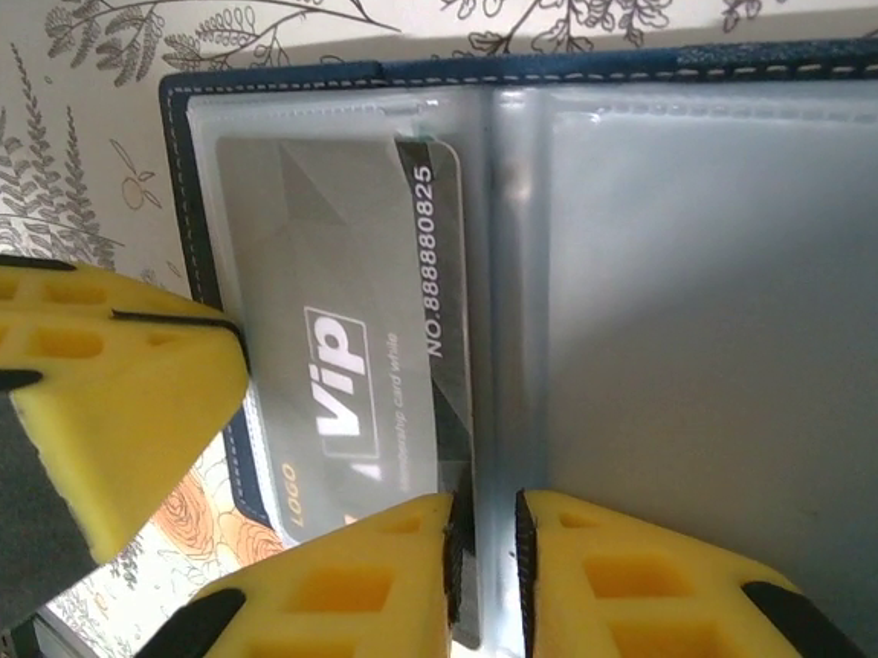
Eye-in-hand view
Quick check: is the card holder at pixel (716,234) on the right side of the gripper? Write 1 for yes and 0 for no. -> 1
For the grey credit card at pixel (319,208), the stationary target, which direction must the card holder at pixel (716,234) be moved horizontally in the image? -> Left
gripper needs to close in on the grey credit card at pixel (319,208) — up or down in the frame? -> Up
